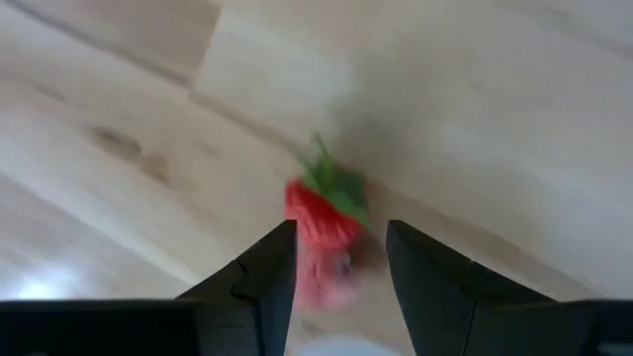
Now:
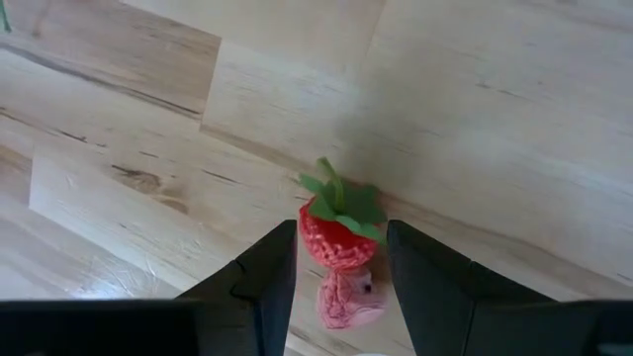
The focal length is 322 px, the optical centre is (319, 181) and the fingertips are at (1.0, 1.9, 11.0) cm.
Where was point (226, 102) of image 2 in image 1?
[221, 72]
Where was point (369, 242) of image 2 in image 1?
[352, 224]
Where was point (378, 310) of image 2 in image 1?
[353, 292]
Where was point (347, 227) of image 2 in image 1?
[332, 208]
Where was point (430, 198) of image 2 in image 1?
[412, 188]
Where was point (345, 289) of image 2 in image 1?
[323, 269]
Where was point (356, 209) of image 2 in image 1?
[342, 191]
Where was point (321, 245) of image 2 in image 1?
[305, 222]
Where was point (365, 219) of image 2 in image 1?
[351, 201]
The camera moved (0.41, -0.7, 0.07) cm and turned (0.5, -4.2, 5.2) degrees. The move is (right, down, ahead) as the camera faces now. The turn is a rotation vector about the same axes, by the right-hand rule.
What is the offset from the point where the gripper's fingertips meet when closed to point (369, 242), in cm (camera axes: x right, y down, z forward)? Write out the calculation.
Match in image 1: (352, 224)
Lens distortion: small
Corrected for the turn = (352, 224) rotated by (-0.5, 4.2, -5.2) degrees = (380, 223)
Disparity in y = 223 - 242 = -19 px
Pixels from centre = 223 - 181 = 42 px
Depth = (focal length * move down - pixels from centre * move ahead) / disparity = (322 * (-0.7) - 42 * 0.07) / (-19) = (-225.4 - 2.94) / (-19) = -228.34 / (-19) = 12.0 cm
Right of the camera = (x - centre x) * depth / focal length = (369 - 319) * 12.0 / 322 = 1.9 cm
Down from the camera = (y - centre y) * depth / focal length = (242 - 181) * 12.0 / 322 = 2.3 cm
From the fingertips = (right, down, depth) - fingertips = (1.9, 2.3, 12.0) - (1.0, 1.9, 11.0) = (0.9, 0.4, 1.0) cm
Between the fingers? maybe
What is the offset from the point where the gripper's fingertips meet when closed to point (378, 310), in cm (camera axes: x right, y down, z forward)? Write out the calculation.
Match in image 1: (353, 292)
Lens distortion: small
Corrected for the turn = (353, 292) rotated by (-0.5, 4.2, -5.2) degrees = (387, 292)
Disparity in y = 292 - 310 = -18 px
Pixels from centre = 292 - 181 = 111 px
Depth = (focal length * move down - pixels from centre * move ahead) / disparity = (322 * (-0.7) - 111 * 0.07) / (-18) = (-225.4 - 7.77) / (-18) = -233.17 / (-18) = 13.0 cm
Right of the camera = (x - centre x) * depth / focal length = (378 - 319) * 13.0 / 322 = 2.4 cm
Down from the camera = (y - centre y) * depth / focal length = (310 - 181) * 13.0 / 322 = 5.2 cm
From the fingertips = (right, down, depth) - fingertips = (2.4, 5.2, 13.0) - (1.0, 1.9, 11.0) = (1.4, 3.3, 2.0) cm
Between the fingers? no
